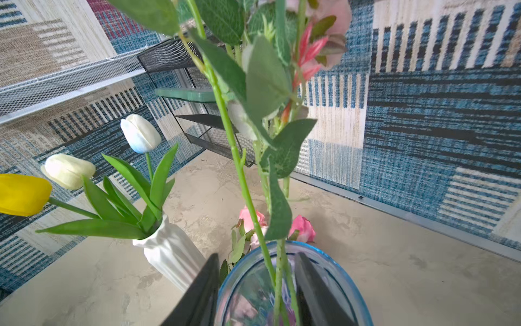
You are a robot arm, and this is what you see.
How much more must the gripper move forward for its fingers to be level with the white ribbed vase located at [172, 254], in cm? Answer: 12.3
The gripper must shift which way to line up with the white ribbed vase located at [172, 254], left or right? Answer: left
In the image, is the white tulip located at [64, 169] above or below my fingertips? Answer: above
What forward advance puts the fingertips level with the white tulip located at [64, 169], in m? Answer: 0.118
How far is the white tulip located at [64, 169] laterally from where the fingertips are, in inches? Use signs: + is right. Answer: -8.7
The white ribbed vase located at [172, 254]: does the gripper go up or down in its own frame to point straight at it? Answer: down
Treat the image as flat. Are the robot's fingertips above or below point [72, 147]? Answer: below
